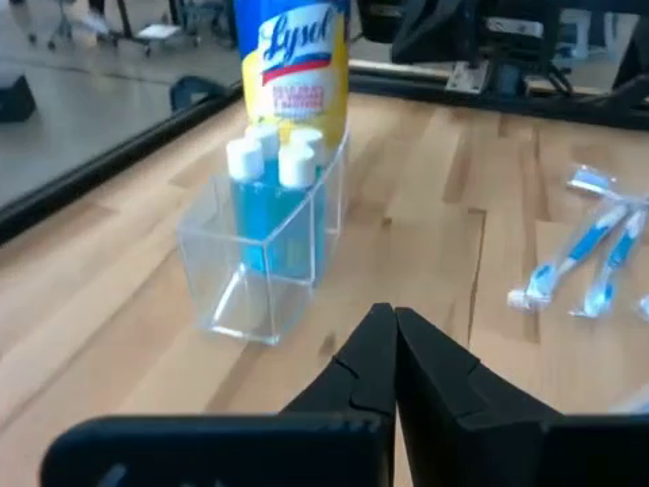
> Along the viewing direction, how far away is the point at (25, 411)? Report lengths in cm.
26.3
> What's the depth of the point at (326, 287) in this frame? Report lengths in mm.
366
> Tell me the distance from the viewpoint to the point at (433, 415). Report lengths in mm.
68
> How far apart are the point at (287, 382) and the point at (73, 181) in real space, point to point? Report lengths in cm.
32.5
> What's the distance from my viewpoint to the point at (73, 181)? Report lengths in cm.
46.0
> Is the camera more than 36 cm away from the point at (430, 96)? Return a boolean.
true
